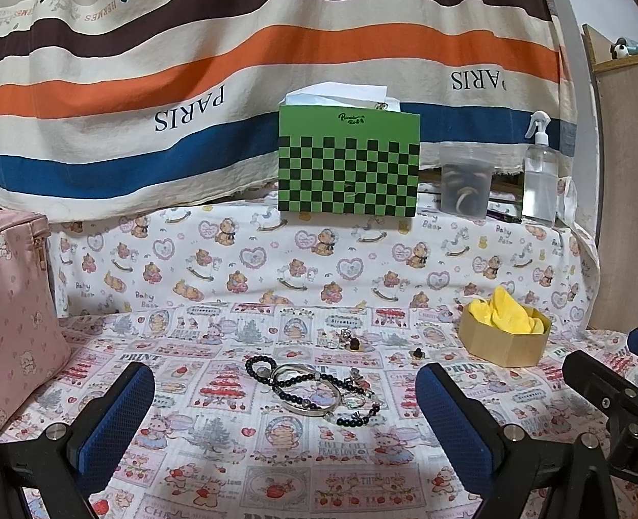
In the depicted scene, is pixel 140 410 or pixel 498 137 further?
pixel 498 137

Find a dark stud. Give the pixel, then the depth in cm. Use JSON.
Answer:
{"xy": [417, 352], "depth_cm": 32.9}

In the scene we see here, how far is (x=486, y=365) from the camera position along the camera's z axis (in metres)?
0.301

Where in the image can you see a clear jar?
(464, 183)

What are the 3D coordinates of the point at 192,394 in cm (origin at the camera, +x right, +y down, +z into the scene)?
(-10.7, 11.5, 23.4)

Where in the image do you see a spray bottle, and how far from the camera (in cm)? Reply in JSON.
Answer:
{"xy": [539, 175], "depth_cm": 45.7}

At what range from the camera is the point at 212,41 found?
1.211 ft

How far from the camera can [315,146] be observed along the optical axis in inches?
14.06

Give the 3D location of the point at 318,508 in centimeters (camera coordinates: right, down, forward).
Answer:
(0.4, 14.7, 14.3)

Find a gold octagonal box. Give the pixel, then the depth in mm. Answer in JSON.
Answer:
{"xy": [504, 339], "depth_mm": 297}

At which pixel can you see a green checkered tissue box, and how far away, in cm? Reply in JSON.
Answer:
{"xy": [348, 160], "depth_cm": 36.3}

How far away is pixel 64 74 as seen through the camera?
0.305 metres

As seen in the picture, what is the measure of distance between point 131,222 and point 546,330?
568 mm

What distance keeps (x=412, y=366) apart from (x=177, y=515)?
0.257 meters

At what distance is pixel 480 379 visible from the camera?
0.271m

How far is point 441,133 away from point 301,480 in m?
0.526

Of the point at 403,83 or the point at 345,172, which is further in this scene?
the point at 403,83

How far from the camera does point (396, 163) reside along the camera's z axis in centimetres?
36.6

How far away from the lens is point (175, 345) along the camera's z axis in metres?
0.317

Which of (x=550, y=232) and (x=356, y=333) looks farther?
(x=550, y=232)

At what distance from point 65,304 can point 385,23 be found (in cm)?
72.1

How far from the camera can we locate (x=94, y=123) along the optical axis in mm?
341
